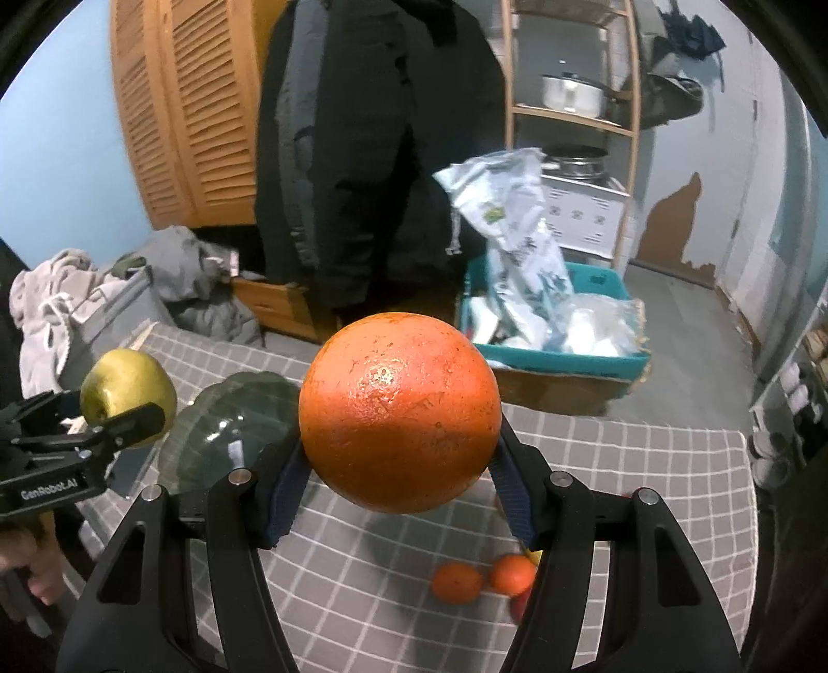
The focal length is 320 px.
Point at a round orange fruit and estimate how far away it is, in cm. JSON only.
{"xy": [401, 400], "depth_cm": 8.1}
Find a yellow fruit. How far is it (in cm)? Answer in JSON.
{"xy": [128, 379], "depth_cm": 13.4}
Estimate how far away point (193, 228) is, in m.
0.89
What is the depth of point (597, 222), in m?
0.58
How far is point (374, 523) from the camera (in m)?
0.29
